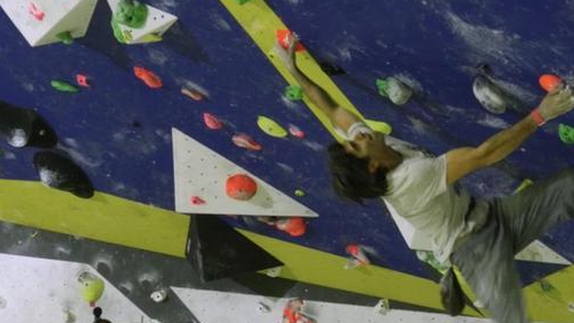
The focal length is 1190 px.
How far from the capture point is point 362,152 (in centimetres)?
330

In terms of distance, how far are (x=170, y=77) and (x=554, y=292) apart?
1.62 meters

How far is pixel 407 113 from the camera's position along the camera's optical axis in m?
3.80

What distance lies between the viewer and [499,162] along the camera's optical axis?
12.6 feet

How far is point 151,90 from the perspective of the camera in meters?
4.28

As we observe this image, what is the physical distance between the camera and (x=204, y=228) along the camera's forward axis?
4878mm

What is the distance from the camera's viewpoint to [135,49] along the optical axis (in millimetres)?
4088

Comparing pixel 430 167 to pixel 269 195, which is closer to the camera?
pixel 430 167

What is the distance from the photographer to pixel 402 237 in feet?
14.6

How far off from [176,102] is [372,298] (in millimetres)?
1261

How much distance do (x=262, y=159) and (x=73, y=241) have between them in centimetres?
139

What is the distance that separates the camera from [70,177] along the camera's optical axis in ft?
16.0

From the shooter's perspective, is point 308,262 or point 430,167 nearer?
point 430,167

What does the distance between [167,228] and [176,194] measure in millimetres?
307

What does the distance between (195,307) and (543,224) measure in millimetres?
2128

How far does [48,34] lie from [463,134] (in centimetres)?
147

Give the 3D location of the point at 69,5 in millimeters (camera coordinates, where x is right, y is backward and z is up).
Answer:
(-714, -3969, 514)

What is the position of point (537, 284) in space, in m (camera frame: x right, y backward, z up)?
(0.93, -4.40, -0.46)

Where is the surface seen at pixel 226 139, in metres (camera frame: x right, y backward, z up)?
(-0.22, -4.36, 0.08)

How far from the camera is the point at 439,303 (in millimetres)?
4795

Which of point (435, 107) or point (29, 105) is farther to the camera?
point (29, 105)
